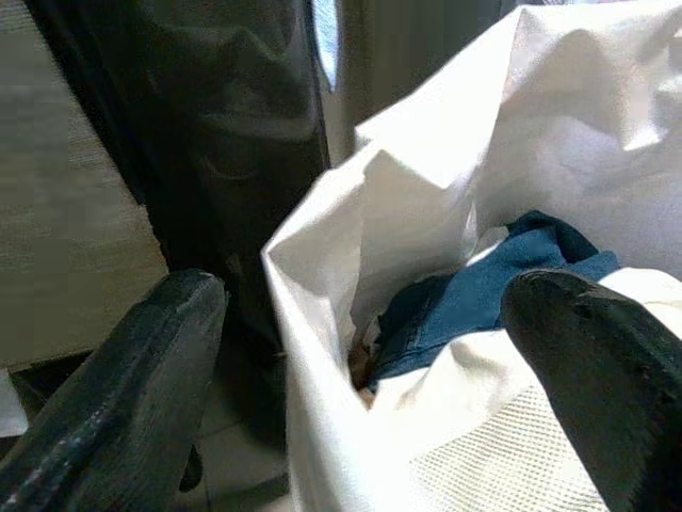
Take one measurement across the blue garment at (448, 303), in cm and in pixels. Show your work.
Actual size ≈ 19.6 cm
Edge pixels: (376, 340), (582, 237)
Apparent size = √((582 - 376)² + (340 - 237)²) = 230 px
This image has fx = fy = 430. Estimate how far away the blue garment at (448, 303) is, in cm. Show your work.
Distance = focal length · actual size / apparent size = 430 · 19.6 / 230 = 36.6 cm
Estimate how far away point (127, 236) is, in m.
0.254
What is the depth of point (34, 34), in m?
0.177
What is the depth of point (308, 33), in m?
0.237
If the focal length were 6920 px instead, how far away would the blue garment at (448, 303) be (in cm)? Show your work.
Distance = focal length · actual size / apparent size = 6920 · 19.6 / 230 = 589.7 cm
